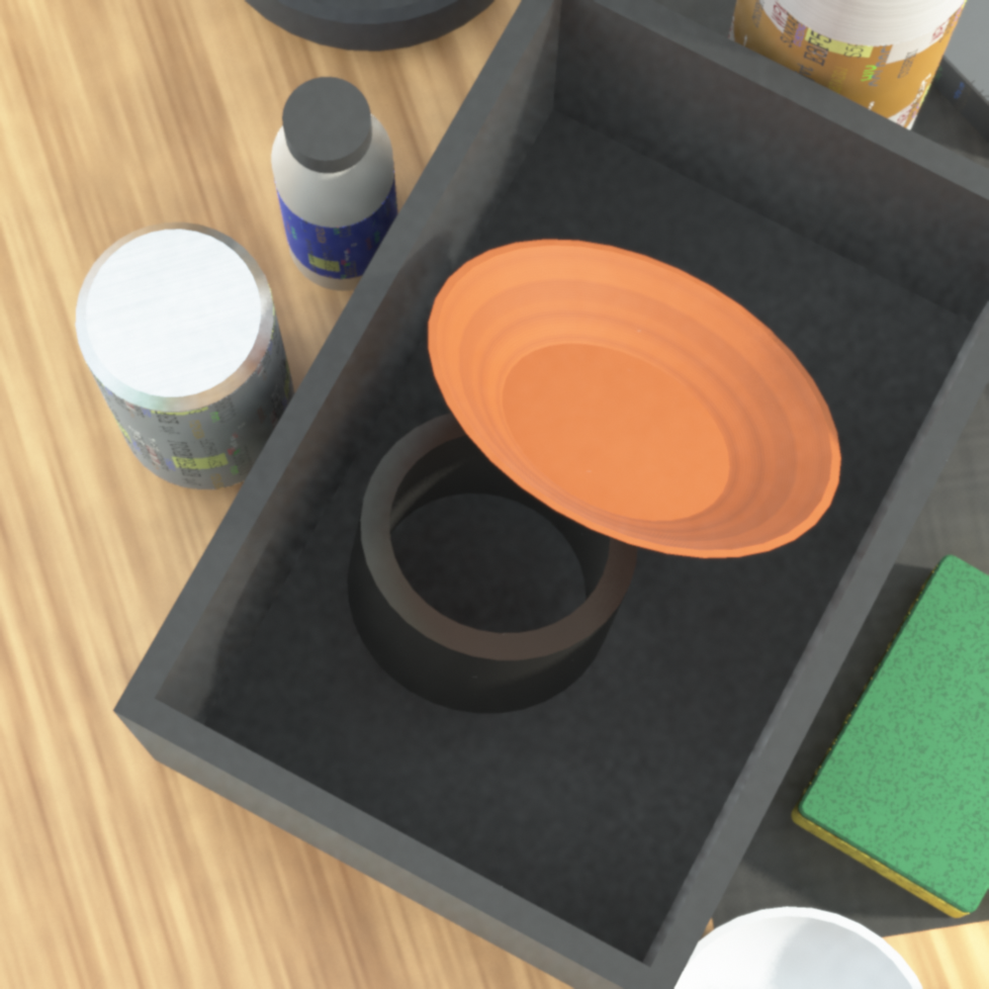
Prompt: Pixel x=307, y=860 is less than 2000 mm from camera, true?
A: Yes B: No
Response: A: Yes

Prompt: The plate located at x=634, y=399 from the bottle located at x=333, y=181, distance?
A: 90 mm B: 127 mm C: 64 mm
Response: B: 127 mm

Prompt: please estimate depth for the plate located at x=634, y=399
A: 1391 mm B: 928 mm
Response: B: 928 mm

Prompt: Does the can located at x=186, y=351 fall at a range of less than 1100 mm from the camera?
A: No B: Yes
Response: B: Yes

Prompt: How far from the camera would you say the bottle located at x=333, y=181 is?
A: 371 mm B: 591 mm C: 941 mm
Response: C: 941 mm

